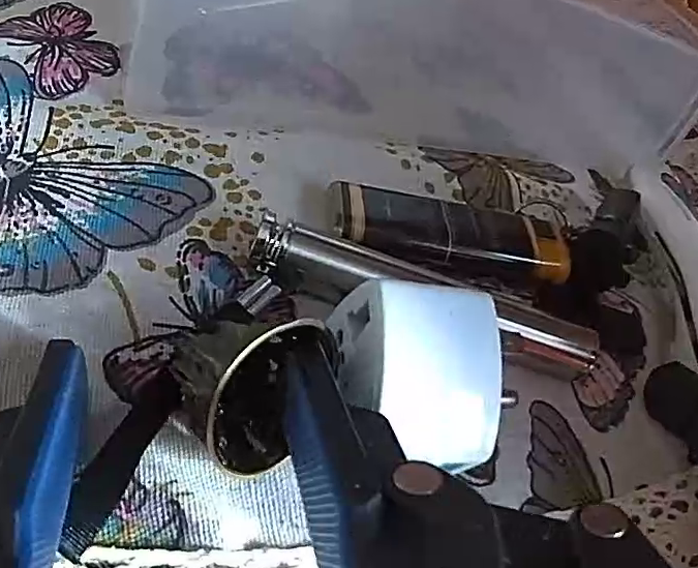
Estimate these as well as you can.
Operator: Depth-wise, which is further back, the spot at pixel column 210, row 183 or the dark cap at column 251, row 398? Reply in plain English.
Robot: Looks like the spot at pixel column 210, row 183.
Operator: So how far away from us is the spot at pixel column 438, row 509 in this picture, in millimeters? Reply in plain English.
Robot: 74 millimeters from the camera.
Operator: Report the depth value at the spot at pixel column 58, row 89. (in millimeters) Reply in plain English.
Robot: It's roughly 175 millimeters from the lens.
